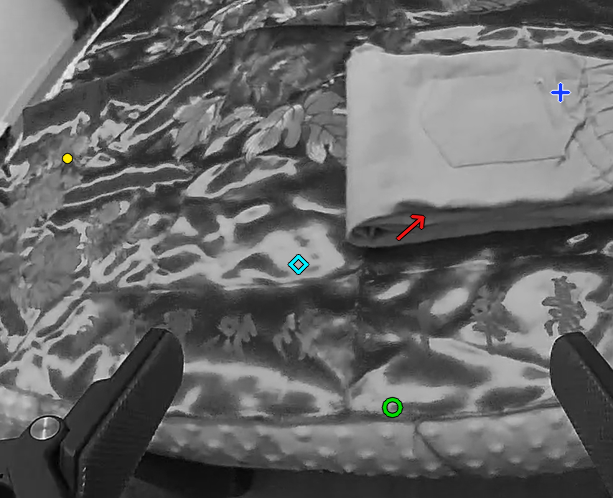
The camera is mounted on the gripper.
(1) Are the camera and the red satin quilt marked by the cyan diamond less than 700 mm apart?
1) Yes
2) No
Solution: 1
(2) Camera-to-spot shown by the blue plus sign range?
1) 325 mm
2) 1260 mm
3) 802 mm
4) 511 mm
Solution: 1
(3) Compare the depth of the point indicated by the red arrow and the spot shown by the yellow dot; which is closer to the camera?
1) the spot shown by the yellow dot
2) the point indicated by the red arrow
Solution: 2
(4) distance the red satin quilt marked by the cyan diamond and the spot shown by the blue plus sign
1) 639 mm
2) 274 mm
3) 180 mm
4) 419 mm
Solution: 2
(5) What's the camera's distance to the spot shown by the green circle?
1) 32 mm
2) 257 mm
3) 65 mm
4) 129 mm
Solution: 2
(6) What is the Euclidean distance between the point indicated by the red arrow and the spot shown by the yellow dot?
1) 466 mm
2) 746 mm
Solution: 1
